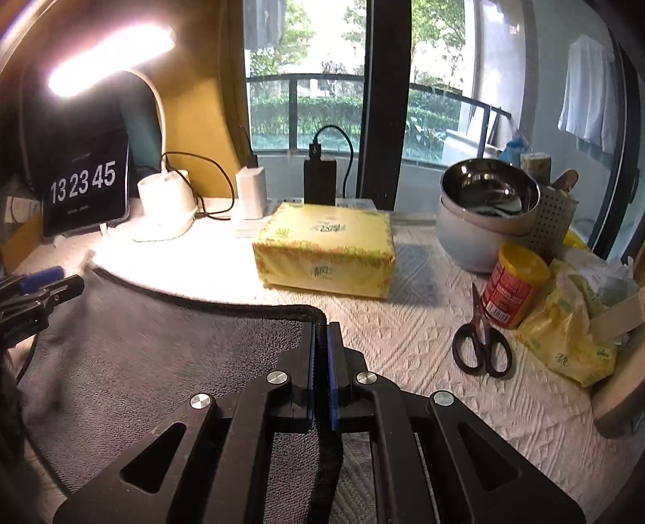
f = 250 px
more distant: point (x=232, y=248) or point (x=519, y=299) - point (x=232, y=248)
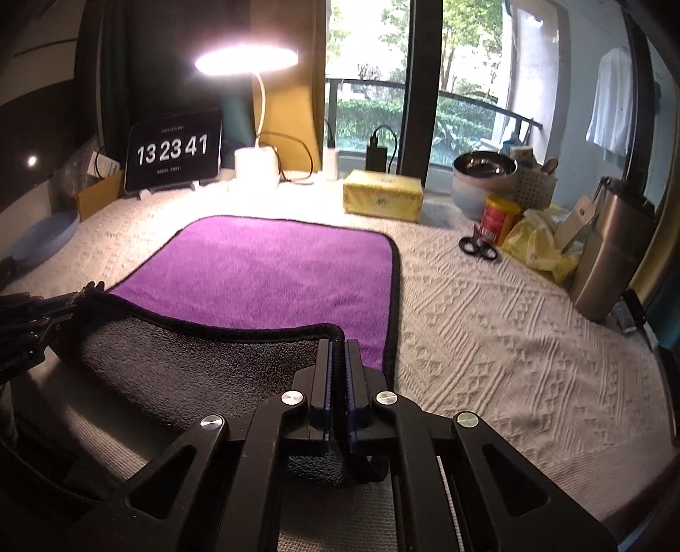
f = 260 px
more distant: point (x=358, y=468) or point (x=273, y=92) - point (x=273, y=92)
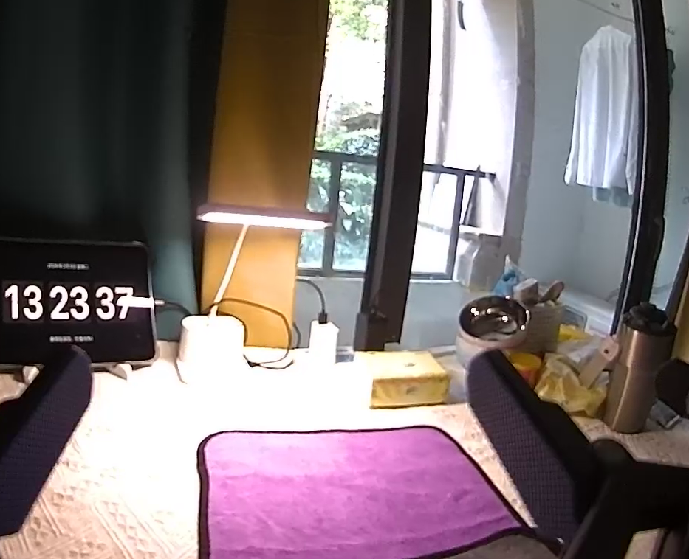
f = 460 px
more distant: point (x=128, y=487) or point (x=51, y=54) - point (x=51, y=54)
